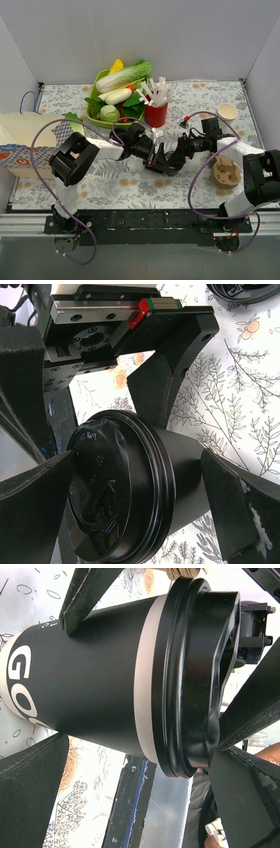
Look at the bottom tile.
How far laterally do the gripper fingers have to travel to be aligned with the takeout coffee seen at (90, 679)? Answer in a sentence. Seen from the wrist camera, the takeout coffee seen at (90, 679) is offset from the fingertips by 1.8 cm to the left.
